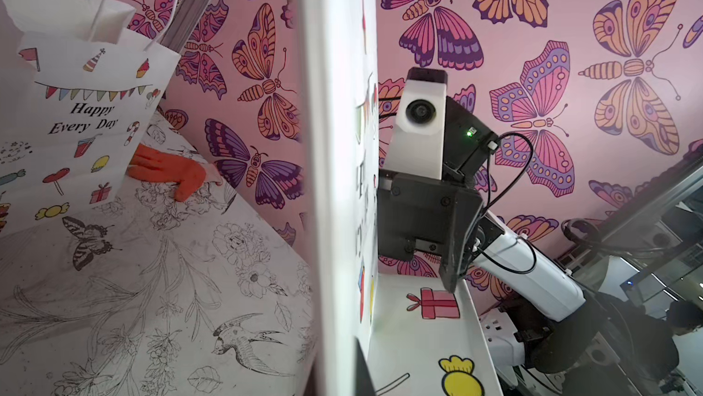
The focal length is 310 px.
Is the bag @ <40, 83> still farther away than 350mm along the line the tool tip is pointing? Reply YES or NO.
NO

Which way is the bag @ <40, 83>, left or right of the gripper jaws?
Left

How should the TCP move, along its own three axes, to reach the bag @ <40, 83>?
282mm to the left; 30mm up; 235mm forward

